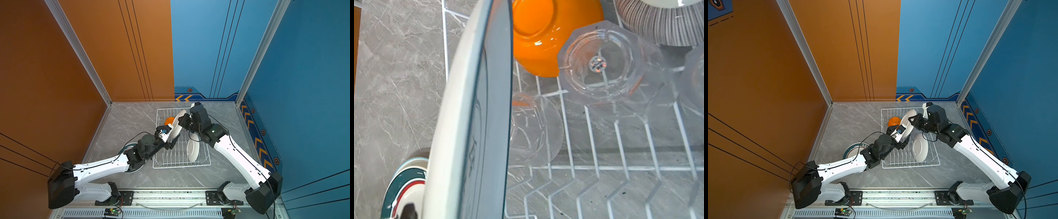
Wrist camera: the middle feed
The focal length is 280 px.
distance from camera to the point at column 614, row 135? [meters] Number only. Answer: 0.370
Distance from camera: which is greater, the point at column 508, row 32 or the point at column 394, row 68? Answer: point at column 394, row 68
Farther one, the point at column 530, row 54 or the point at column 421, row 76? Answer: point at column 421, row 76
